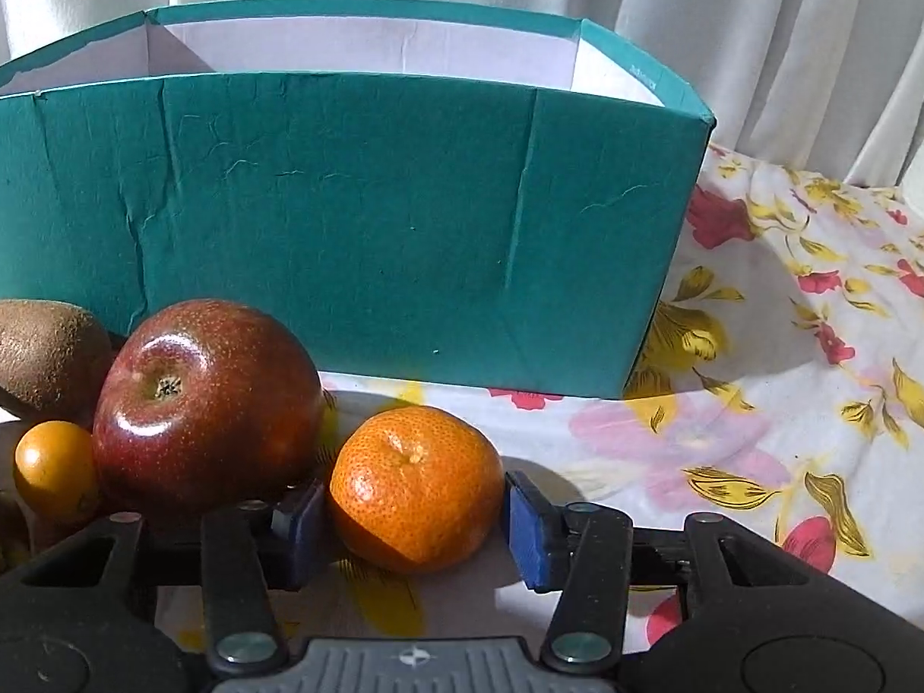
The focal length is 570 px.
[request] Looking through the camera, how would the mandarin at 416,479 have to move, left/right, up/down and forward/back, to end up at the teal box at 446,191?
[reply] right by 9 mm, up by 71 mm and forward by 36 mm
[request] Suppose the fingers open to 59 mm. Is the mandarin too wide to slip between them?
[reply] no
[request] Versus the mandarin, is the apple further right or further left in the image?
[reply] left
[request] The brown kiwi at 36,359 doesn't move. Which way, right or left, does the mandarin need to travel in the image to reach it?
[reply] left
